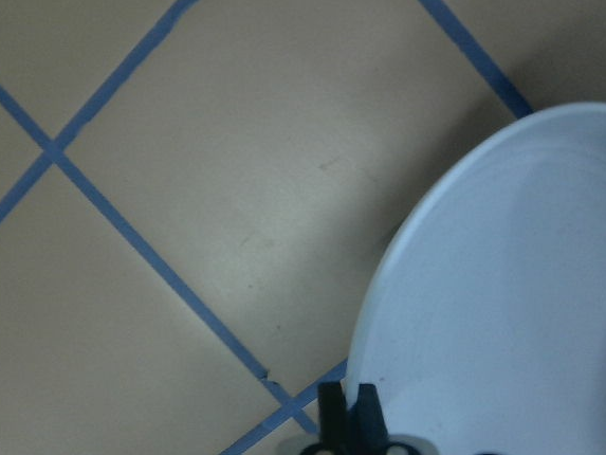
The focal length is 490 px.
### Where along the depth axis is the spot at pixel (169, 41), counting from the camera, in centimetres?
30.2

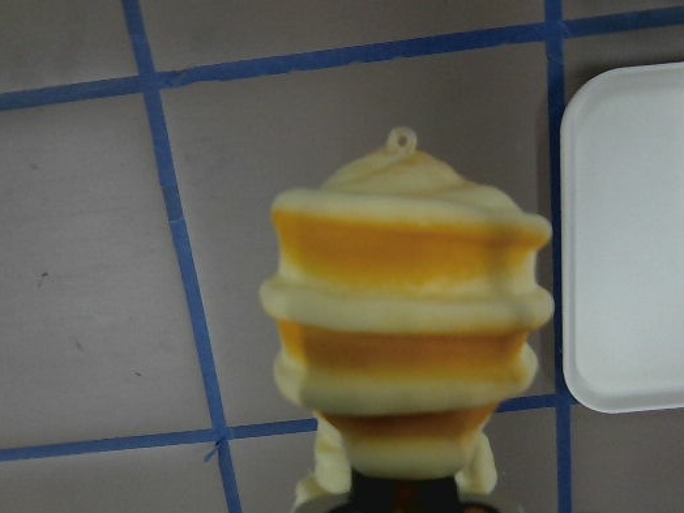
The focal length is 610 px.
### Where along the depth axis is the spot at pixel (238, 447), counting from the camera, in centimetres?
43.4

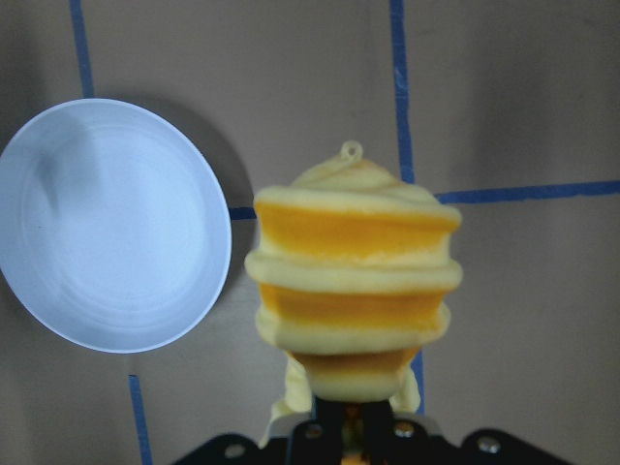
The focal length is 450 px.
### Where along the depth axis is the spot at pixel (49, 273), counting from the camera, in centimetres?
38.3

